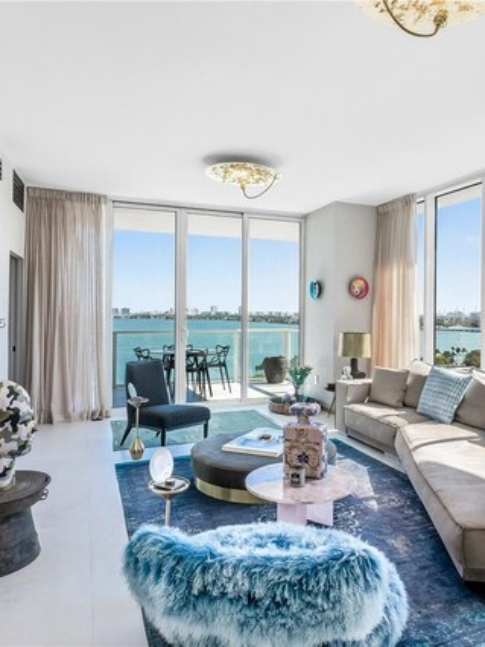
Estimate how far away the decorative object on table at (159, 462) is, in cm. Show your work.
Endpoints: (161, 446), (161, 483)
Real size ≈ 14.3 cm
Apparent size = 483 − 446 = 37 px
Focal length ≈ 470 px
Distance = focal length × real size ÷ apparent size = 470 × 14.3 ÷ 37 = 181.6 cm
